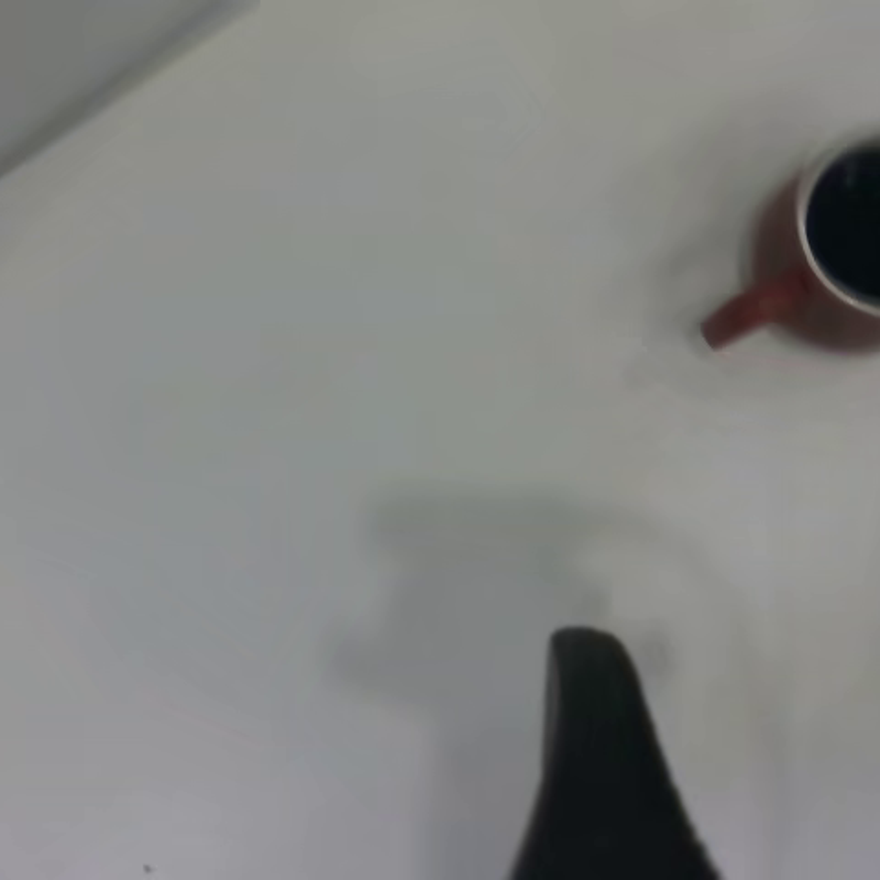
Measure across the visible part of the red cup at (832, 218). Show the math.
Physical size ≈ 9.4 cm
Edges: (832, 147), (832, 347)
Size in the image = 347 − 147 = 200 px
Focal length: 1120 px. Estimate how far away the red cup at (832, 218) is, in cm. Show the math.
Distance from the camera = focal length × physical size / size in the image = 1120 × 9.4 / 200 = 52.6 cm
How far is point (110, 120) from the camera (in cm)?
61.7
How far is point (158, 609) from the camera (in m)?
0.605
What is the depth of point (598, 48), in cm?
57.9
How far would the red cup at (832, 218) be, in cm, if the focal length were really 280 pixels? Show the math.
Distance from the camera = focal length × physical size / size in the image = 280 × 9.4 / 200 = 13.2 cm
